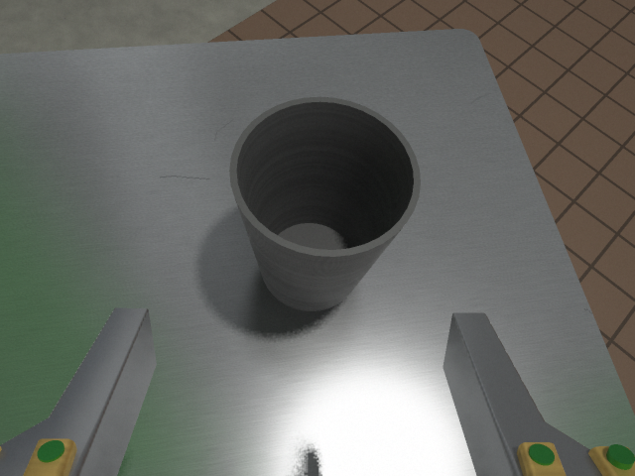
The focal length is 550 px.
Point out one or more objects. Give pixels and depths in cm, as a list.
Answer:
- cup (321, 195): 30.6 cm

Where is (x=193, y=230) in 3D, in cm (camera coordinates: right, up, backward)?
(-7.3, 0.4, -32.3)

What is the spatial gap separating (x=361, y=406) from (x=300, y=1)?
30.5 cm

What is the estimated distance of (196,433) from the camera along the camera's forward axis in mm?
271

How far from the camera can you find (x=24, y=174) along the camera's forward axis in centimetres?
33.1

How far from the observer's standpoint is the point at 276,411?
0.280 metres

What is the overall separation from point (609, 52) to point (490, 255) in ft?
0.715

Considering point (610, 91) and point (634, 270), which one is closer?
point (634, 270)

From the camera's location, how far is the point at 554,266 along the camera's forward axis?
33.2 cm

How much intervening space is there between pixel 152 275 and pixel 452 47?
0.903 feet

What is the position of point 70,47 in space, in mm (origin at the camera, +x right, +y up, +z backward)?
(-537, 416, -1195)

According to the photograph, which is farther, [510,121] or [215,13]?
[215,13]

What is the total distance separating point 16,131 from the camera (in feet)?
1.132

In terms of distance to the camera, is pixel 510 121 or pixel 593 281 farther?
pixel 510 121

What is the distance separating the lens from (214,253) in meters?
0.318

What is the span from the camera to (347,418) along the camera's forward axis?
0.921 ft

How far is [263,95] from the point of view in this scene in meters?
0.375

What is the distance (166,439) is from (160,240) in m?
0.111
